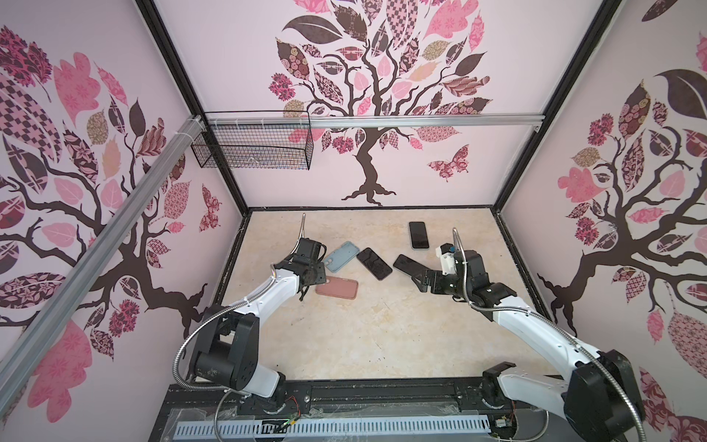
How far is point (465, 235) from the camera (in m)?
1.143
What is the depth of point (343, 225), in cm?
117.2
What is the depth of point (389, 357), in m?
0.829
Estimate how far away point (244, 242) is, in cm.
111.2
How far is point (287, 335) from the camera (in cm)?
88.5
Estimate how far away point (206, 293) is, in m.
0.969
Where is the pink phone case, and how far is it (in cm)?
(418, 238), 114.0 cm
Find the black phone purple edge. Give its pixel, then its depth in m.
(379, 272), 1.001 m
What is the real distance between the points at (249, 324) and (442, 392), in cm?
61.8
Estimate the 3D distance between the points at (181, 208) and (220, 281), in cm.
33.7
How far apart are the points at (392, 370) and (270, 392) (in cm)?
35.9
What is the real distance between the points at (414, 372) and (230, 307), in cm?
59.5
